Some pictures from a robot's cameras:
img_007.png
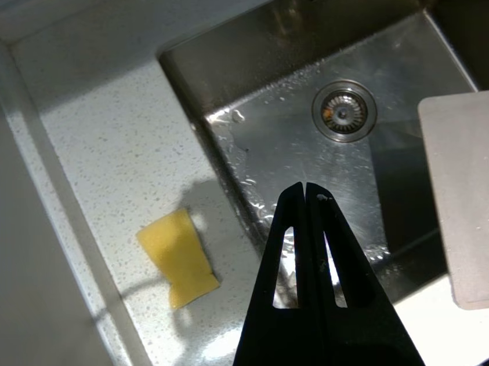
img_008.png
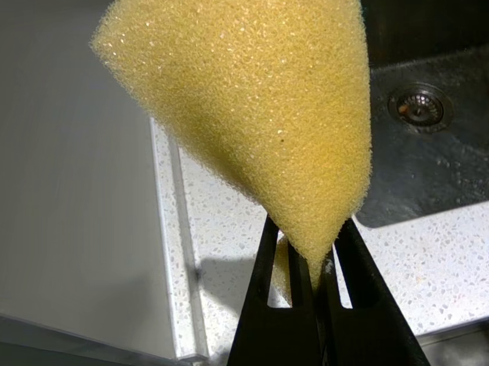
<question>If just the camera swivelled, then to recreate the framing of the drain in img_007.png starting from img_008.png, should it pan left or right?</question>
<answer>right</answer>
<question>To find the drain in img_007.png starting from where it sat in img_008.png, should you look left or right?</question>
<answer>left</answer>
